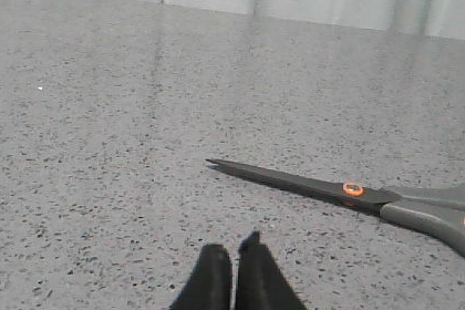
How far would the fingers have to move in a straight line to touch the whole scissors near (412,213)? Reply in plain English. Answer: Estimated at 180 mm.
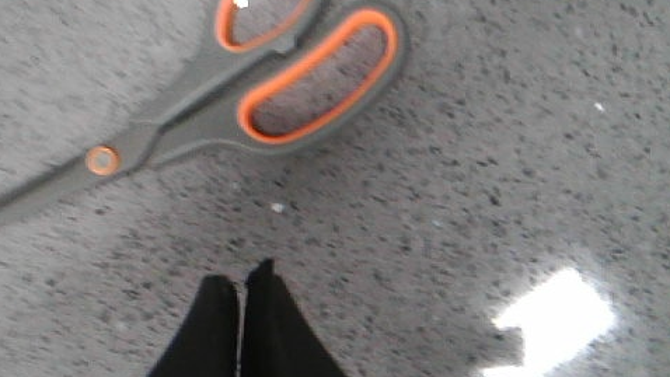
How far would the fingers have to move in a straight line to touch the scissors near (215,100)? Reply in plain English. Answer: Estimated at 148 mm.
